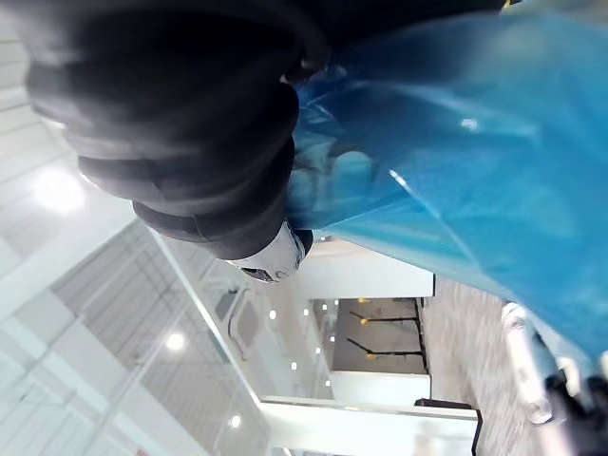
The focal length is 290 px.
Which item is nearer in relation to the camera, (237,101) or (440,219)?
(237,101)

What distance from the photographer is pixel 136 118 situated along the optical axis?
0.191 ft

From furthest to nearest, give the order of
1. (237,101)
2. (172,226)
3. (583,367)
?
(583,367)
(172,226)
(237,101)

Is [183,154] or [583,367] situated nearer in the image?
[183,154]

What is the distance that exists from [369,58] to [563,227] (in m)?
0.099

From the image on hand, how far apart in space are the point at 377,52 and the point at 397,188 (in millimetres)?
40

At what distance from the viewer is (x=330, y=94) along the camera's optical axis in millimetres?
93

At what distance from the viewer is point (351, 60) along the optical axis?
85mm

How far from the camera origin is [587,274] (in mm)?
115

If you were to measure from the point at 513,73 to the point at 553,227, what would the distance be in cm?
5.9

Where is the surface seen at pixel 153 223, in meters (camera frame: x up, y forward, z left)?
(0.005, 0.091, 0.046)

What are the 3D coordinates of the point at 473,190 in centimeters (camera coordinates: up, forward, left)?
(1.5, 8.8, -5.4)

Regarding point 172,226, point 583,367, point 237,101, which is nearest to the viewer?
point 237,101

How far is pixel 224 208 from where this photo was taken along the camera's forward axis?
8.4cm

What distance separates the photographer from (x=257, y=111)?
0.232ft

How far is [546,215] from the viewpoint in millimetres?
109

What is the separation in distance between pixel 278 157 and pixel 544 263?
0.116 meters

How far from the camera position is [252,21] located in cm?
6.2

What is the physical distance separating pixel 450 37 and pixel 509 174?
0.048m

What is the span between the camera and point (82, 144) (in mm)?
69

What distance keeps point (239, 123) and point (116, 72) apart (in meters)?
0.025

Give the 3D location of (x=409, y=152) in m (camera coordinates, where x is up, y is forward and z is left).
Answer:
(0.027, 0.089, -0.035)
